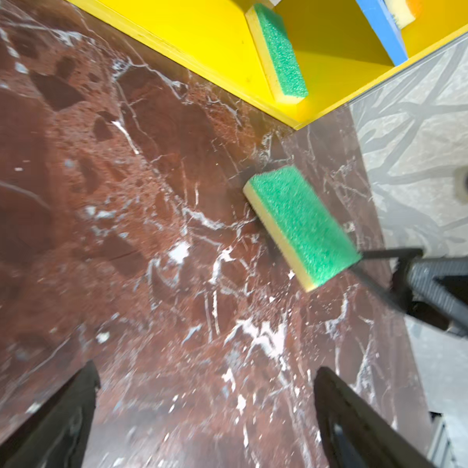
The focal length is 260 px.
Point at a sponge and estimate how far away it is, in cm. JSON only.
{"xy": [316, 246], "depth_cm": 24.9}
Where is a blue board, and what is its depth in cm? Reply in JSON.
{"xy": [383, 33], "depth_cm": 25.6}
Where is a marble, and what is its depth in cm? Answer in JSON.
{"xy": [48, 233], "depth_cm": 14.9}
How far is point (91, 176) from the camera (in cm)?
17.3
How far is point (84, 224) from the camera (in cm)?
16.3
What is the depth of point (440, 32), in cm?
27.3
